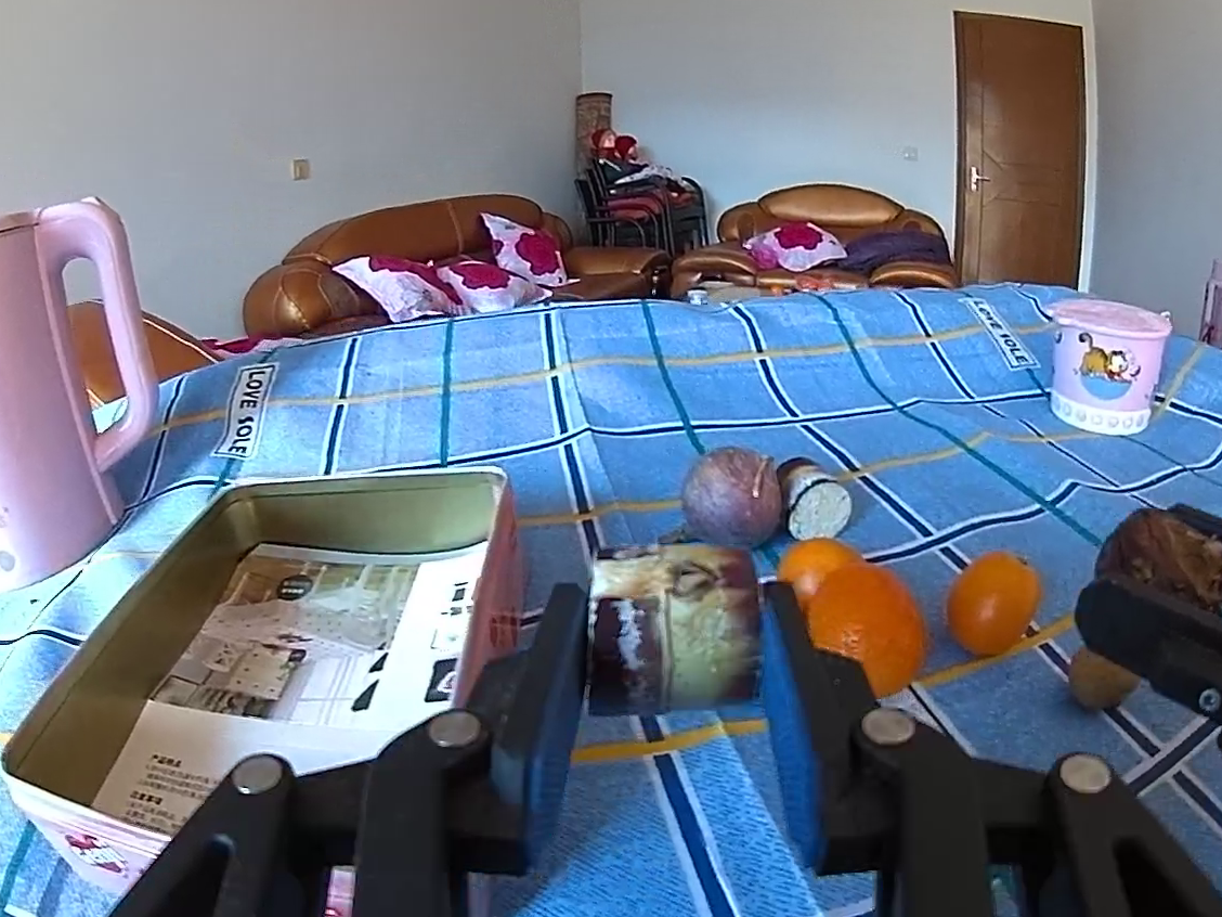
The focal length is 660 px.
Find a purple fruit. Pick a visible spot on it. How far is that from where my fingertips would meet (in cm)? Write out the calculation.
Where the fingertips would meet: at (669, 607), depth ≈ 13.1 cm
Purple fruit: at (729, 498), depth ≈ 28.1 cm
Forward = object depth − fingertip depth = 28.1 − 13.1 = 15.0 cm
Right of the fingertips ≈ 2.5 cm
Down from the fingertips ≈ -0.8 cm
Straight-line distance = √(forward² + right² + down²) = √(15.0² + 2.5² + (-0.8)²) = 15.2 cm
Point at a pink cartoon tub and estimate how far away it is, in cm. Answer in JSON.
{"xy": [1108, 351], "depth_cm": 39.3}
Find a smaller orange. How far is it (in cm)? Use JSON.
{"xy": [993, 595], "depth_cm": 21.6}
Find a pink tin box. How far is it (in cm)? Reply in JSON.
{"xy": [470, 517], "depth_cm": 29.0}
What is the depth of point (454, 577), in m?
0.279
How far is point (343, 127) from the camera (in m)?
2.499
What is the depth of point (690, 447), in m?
0.397
